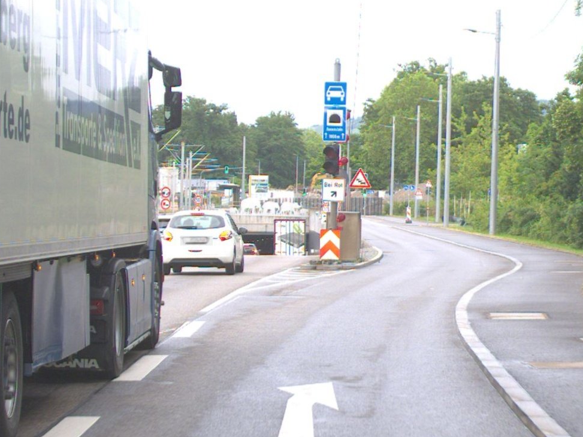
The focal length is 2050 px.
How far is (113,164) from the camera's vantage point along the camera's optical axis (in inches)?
616

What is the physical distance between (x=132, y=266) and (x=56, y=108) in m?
5.01

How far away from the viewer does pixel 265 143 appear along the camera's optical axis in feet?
172

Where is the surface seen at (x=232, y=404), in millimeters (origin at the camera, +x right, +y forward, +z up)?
(-438, 15197, -1372)

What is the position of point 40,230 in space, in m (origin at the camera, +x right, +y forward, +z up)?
(-1.48, 12.09, -0.07)

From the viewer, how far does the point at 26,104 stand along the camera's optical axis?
454 inches

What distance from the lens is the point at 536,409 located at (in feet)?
48.2

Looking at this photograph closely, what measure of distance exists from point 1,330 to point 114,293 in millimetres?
5317

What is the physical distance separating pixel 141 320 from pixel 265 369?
4.41ft

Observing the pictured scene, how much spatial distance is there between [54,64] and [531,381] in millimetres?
5949

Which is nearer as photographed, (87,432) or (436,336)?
(87,432)

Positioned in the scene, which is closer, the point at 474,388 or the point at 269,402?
the point at 269,402

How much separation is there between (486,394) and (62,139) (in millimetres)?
4990

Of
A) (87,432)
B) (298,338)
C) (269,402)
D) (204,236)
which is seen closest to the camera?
(87,432)

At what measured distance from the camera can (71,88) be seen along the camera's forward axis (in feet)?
43.4

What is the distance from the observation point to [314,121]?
52.3 m

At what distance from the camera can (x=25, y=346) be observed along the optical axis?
40.0 feet

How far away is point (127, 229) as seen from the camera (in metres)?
16.7

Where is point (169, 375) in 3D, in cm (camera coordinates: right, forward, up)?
(-107, 1795, -136)

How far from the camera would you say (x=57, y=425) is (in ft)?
45.8

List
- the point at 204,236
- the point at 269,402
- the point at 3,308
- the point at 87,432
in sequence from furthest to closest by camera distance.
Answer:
the point at 204,236, the point at 269,402, the point at 87,432, the point at 3,308

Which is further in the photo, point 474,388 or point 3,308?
point 474,388

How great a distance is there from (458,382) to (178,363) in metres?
3.20
